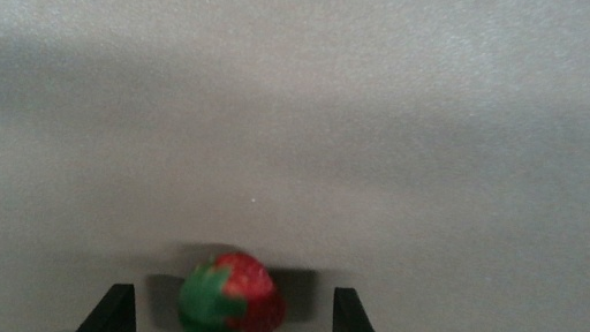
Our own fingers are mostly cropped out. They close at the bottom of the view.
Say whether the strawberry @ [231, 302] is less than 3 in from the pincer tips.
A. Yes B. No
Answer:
A. Yes
